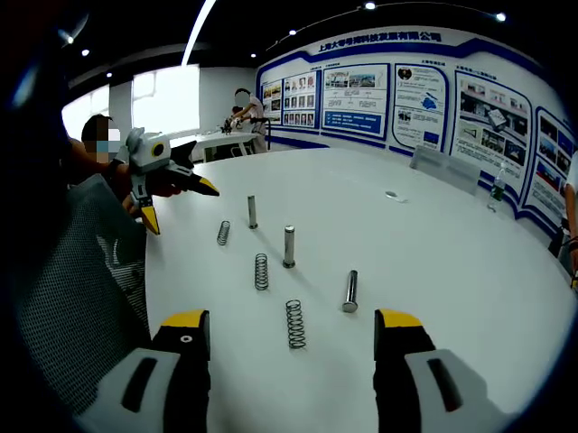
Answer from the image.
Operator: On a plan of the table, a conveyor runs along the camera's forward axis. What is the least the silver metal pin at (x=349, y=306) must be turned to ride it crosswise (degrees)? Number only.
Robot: 76
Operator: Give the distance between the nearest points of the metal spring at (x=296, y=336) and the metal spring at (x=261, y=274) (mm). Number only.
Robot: 34
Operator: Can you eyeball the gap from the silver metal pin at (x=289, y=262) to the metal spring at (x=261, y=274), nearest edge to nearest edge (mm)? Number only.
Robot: 21
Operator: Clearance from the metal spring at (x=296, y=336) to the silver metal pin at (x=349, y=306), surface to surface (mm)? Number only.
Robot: 43
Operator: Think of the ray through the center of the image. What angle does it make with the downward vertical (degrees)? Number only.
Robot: 61
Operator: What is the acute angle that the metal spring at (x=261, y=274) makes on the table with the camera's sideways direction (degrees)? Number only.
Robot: 83
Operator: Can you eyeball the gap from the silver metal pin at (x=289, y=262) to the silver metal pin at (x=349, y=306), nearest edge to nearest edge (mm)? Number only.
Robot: 72
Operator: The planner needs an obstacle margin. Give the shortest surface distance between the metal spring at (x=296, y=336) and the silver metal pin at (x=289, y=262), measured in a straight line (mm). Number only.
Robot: 54
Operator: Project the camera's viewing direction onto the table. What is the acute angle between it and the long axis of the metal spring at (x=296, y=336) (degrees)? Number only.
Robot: 4
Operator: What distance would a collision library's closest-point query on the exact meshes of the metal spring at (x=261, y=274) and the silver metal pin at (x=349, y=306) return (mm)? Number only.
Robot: 90
